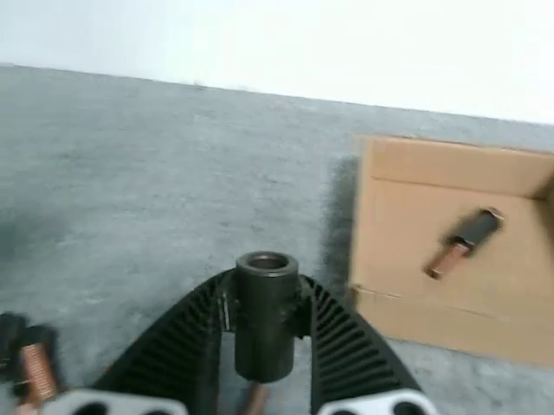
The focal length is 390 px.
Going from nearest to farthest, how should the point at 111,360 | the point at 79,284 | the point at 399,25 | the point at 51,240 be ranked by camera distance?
the point at 111,360 < the point at 79,284 < the point at 51,240 < the point at 399,25

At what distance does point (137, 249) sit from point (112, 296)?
0.133 ft

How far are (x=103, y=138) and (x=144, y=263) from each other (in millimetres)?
187

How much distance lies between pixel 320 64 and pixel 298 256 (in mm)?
252

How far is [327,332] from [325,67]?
0.383 metres

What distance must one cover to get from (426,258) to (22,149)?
379 mm

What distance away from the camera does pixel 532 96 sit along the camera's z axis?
1.286 ft

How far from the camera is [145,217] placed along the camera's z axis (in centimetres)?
30.2

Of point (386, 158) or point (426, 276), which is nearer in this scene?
point (426, 276)

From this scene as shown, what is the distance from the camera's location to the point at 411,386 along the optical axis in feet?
0.264

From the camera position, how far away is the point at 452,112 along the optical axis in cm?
42.4

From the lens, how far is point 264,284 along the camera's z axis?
0.109 m

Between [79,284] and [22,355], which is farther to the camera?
[79,284]

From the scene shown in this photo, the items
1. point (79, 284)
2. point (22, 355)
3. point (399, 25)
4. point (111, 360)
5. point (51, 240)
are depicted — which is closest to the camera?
point (22, 355)

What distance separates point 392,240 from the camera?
0.913 ft

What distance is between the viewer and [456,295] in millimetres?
242

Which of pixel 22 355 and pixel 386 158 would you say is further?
pixel 386 158

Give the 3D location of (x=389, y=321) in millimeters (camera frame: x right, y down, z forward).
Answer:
(55, 61, 210)

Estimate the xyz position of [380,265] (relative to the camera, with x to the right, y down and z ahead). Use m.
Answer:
(0.062, 0.039, 0.261)

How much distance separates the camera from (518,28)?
1.175ft

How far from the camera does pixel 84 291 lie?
9.79 inches

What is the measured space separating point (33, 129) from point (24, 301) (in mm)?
239

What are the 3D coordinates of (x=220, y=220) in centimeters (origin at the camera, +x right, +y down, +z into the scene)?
(-5.2, 0.9, 30.0)
